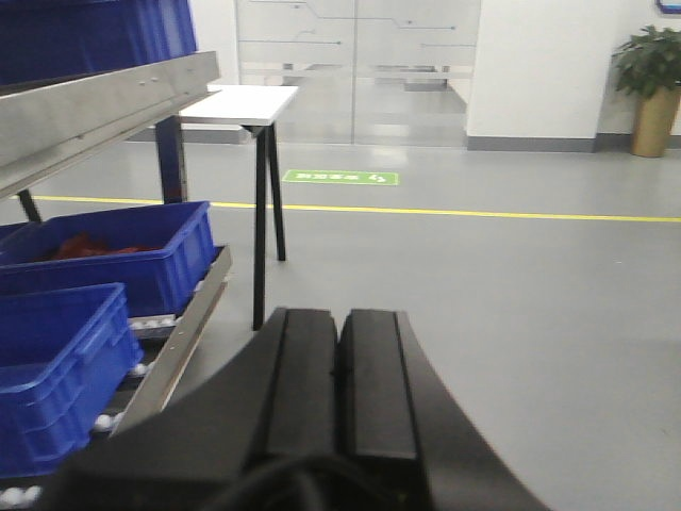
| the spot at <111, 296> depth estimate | 999 mm |
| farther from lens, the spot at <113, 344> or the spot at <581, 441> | the spot at <581, 441> |
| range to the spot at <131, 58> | 1117 mm |
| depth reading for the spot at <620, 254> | 2400 mm |
